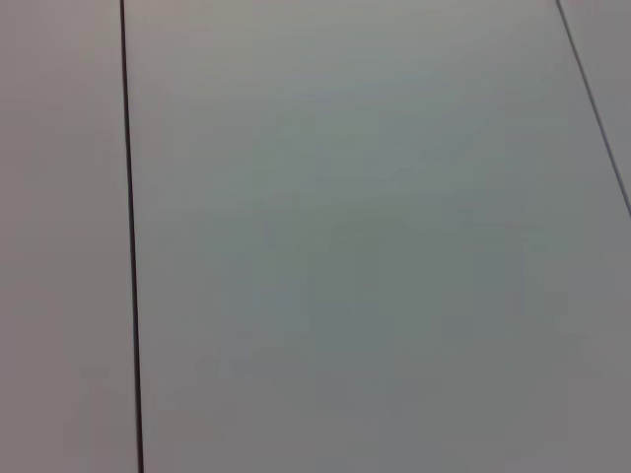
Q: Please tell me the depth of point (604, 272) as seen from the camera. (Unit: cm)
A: 48.0 cm.
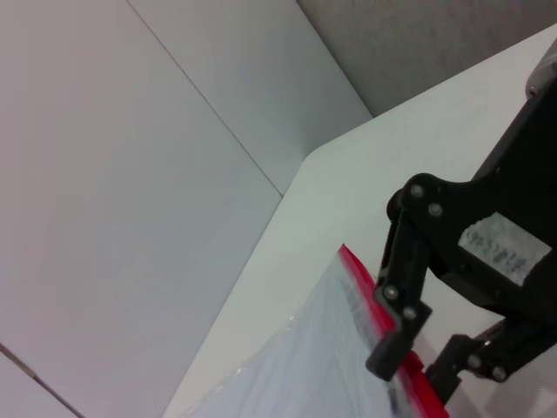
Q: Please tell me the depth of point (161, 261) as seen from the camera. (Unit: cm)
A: 52.8 cm.
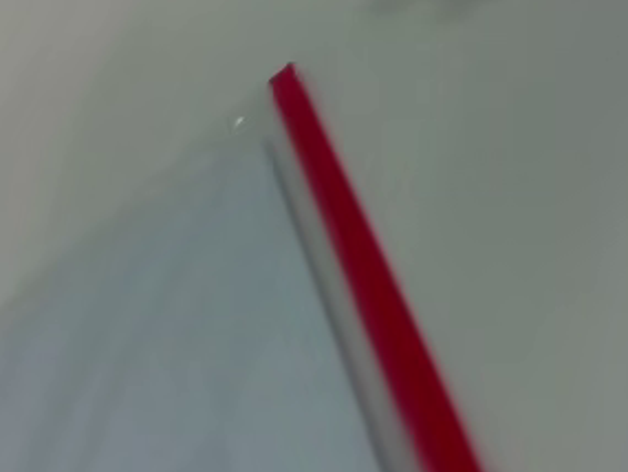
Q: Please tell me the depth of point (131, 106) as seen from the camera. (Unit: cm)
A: 44.8 cm.
